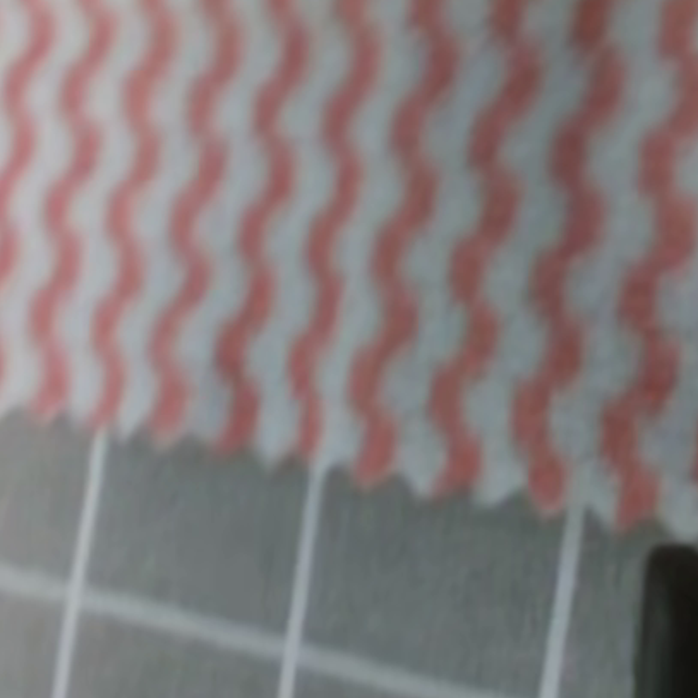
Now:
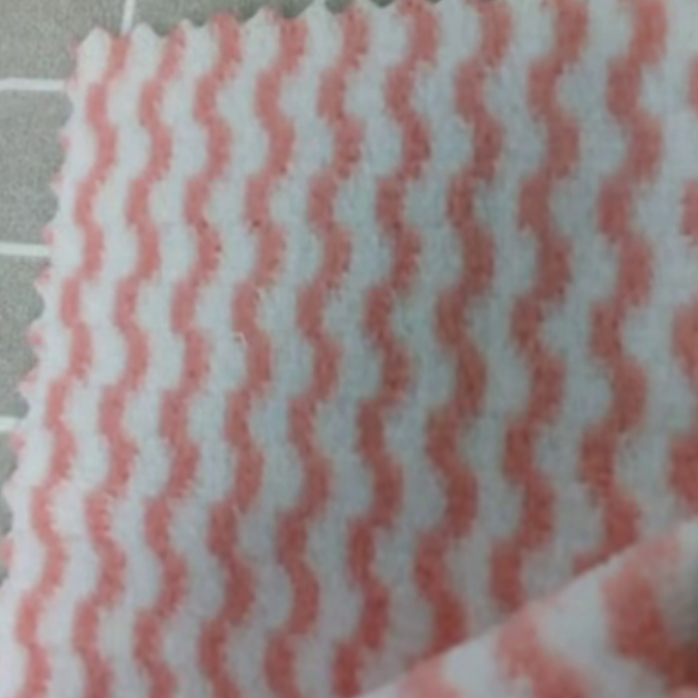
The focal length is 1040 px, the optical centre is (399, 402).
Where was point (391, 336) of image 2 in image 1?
out of view
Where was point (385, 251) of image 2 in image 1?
out of view
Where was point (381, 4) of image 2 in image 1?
out of view
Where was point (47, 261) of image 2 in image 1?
out of view
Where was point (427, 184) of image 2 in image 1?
out of view
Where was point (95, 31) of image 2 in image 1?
out of view
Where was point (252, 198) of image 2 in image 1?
out of view
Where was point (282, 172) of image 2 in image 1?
out of view
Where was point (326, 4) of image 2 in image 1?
out of view
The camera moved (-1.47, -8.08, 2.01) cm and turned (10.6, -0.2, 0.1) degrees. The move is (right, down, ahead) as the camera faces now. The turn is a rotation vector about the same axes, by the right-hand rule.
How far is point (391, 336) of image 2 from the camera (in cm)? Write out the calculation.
Same point in image 1: out of view, so can't triangulate
Depth ~ 19.5 cm
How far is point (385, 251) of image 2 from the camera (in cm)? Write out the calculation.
Same point in image 1: out of view, so can't triangulate
Depth ~ 19.8 cm
